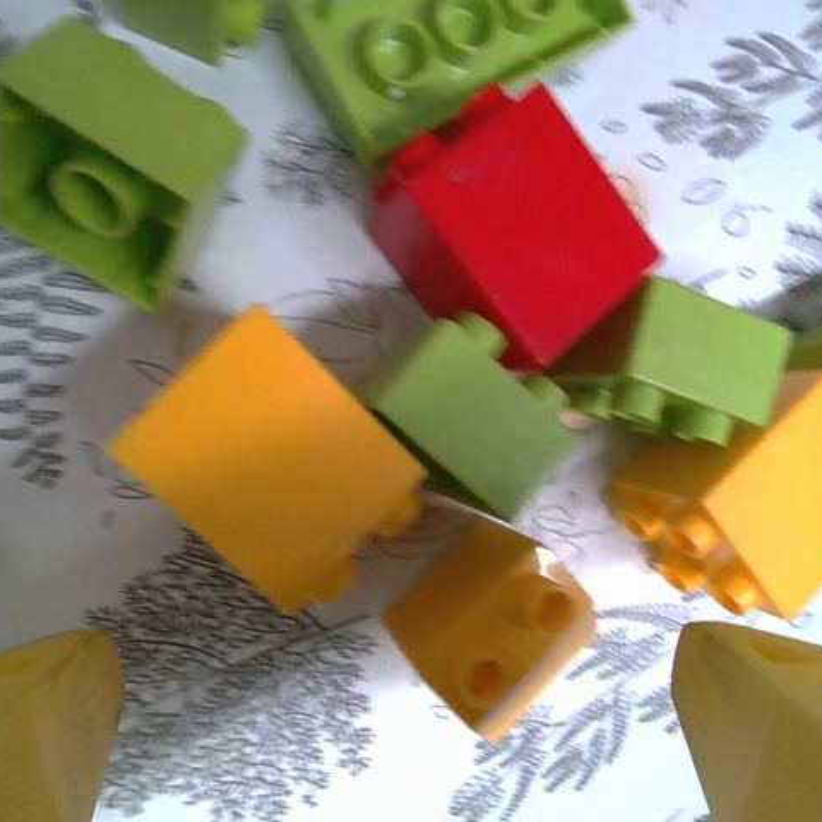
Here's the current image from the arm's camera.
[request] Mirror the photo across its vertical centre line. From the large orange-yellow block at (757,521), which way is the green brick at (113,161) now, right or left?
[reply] right
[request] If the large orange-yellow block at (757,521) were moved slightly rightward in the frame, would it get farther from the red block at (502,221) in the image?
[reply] yes
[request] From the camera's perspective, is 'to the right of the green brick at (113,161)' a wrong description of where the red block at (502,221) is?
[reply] no
